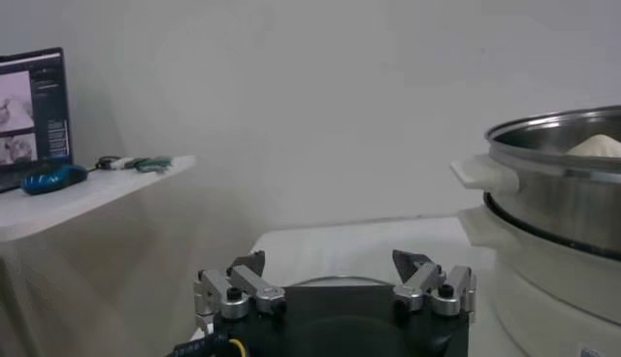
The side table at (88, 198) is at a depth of 0.384 m.
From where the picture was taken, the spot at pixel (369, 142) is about 0.670 m away.
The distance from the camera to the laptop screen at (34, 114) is 0.658 m.
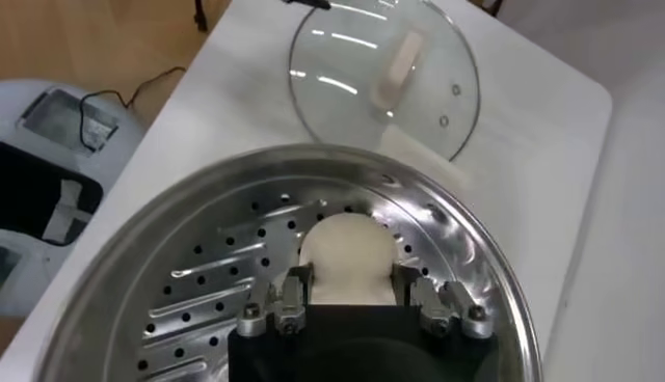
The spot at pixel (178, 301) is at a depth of 0.254 m.
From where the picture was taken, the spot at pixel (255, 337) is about 0.142 m away.
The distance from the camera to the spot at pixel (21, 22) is 1.073 m.
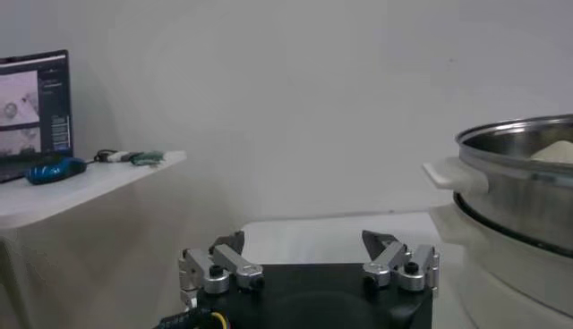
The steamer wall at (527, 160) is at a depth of 0.233 m.
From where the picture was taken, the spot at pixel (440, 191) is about 0.663 m away.
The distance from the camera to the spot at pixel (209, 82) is 0.689 m.
